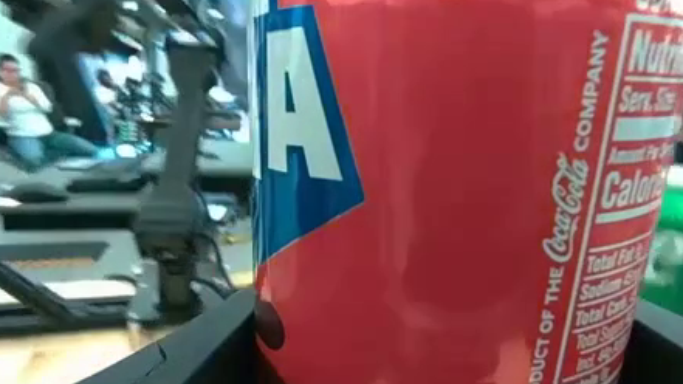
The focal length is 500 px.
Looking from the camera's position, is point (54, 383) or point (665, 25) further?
point (54, 383)

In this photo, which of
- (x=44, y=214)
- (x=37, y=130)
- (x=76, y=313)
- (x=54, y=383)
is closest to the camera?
(x=54, y=383)

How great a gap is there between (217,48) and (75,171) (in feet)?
2.441

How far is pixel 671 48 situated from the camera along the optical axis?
0.059 metres

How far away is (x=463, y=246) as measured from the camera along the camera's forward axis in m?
0.060

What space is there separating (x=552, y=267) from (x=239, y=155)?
4.203 ft

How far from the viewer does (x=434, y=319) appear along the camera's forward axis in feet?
0.206

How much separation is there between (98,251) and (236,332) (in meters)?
1.144

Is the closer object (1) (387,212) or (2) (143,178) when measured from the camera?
(1) (387,212)

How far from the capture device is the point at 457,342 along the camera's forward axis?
0.063 m

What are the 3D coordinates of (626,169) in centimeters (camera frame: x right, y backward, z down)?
(3.6, -6.1, -0.3)

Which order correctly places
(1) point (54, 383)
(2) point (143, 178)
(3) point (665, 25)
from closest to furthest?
1. (3) point (665, 25)
2. (1) point (54, 383)
3. (2) point (143, 178)

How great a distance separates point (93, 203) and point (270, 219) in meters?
1.151

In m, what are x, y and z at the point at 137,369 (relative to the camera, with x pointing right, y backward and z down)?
(-0.027, -0.068, 0.024)

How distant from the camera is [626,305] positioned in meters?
0.069

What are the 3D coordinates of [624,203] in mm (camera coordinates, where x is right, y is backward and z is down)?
(37, -63, 1)

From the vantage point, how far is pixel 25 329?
664 millimetres

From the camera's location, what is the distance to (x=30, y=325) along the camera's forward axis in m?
0.664

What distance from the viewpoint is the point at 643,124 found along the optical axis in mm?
60

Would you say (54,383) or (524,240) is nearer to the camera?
(524,240)

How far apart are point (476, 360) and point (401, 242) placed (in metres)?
0.019

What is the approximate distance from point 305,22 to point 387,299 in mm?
36

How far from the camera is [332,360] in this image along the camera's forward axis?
69 millimetres
